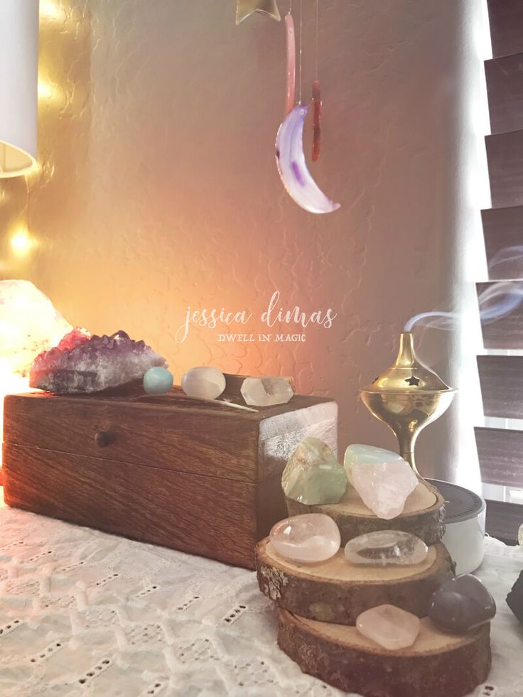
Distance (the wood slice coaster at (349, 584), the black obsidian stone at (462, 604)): 4.7 centimetres
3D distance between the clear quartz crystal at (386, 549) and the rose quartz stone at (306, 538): 3.6 centimetres
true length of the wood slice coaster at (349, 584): 8.5 centimetres
